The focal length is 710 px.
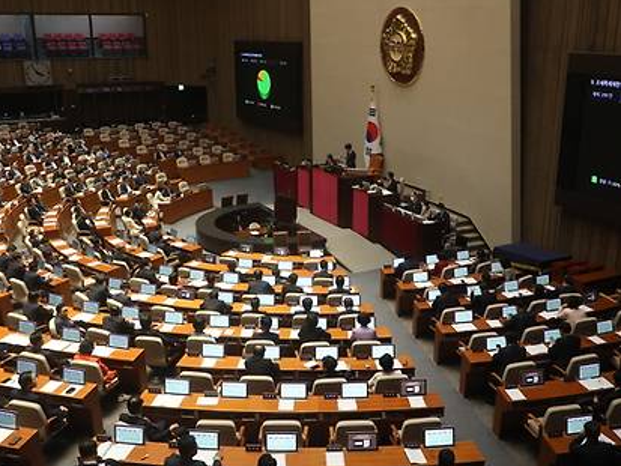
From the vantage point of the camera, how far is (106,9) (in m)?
34.0

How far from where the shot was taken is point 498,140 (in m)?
17.2

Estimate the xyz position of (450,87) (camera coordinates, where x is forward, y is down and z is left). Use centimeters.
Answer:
(1872, -379, -367)

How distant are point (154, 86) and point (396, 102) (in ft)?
57.4

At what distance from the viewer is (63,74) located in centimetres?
3375

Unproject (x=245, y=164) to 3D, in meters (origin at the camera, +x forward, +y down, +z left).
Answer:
(28.76, -2.72, 2.57)

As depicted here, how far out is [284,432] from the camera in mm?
8031

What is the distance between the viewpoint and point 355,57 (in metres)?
22.9

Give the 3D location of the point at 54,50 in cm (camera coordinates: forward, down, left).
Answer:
(3353, -833, 1167)

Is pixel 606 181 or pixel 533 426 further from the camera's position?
pixel 606 181

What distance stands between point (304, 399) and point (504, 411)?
8.89ft

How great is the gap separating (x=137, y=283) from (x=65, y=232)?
618cm

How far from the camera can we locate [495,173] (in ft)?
57.3

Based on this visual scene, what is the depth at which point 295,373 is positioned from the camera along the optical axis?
10114 mm

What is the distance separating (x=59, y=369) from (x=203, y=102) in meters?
27.0

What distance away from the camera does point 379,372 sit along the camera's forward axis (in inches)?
390

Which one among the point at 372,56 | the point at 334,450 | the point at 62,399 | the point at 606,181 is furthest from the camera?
the point at 372,56

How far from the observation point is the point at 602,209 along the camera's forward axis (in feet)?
47.4

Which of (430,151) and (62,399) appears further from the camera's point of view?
(430,151)

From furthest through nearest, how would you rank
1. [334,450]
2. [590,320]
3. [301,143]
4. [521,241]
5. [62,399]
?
[301,143], [521,241], [590,320], [62,399], [334,450]

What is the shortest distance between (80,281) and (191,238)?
5901 mm

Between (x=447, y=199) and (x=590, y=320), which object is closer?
(x=590, y=320)

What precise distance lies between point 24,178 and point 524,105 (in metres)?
15.5
